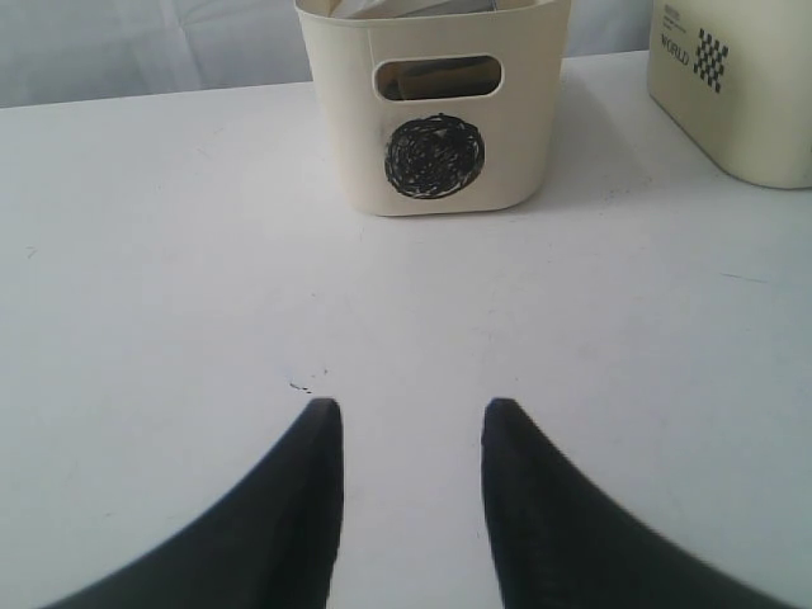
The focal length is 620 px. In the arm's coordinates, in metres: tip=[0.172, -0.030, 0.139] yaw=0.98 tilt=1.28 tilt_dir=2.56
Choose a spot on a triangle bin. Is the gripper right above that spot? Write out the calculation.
Triangle bin: pixel (736, 88)
Going straight down, the gripper lands: below the image
Offset right in the image ≈ 0.197 m
Offset up in the image ≈ 0.300 m
Image right, in the arm's axes = (cos(yaw), sin(yaw)) = (cos(0.98), sin(0.98)) = (0.557, 0.830)
Image up, in the arm's axes = (-sin(yaw), cos(yaw)) = (-0.830, 0.557)
Move = offset right × image right + offset up × image up = 0.197 × (0.557, 0.830) + 0.300 × (-0.830, 0.557) = (-0.139, 0.331) m
Goal = tip + move = (0.172, -0.030) + (-0.139, 0.331) = (0.033, 0.301) m
Distance to move = √((-0.139)² + 0.331²) = 0.359 m
Lined up (within 0.02 m)? 0.359 ≥ 0.02, so no
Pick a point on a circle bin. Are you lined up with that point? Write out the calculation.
Circle bin: pixel (432, 126)
Going straight down, the gripper lands: below the image
Offset right in the image ≈ 0.012 m
Offset up in the image ≈ 0.266 m
Image right, in the arm's axes = (cos(yaw), sin(yaw)) = (cos(0.98), sin(0.98)) = (0.557, 0.830)
Image up, in the arm's axes = (-sin(yaw), cos(yaw)) = (-0.830, 0.557)
Move = offset right × image right + offset up × image up = 0.012 × (0.557, 0.830) + 0.266 × (-0.830, 0.557) = (-0.214, 0.158) m
Goal = tip + move = (0.172, -0.030) + (-0.214, 0.158) = (-0.042, 0.128) m
Distance to move = √((-0.214)² + 0.158²) = 0.266 m
Lined up (within 0.02 m)? 0.266 ≥ 0.02, so no
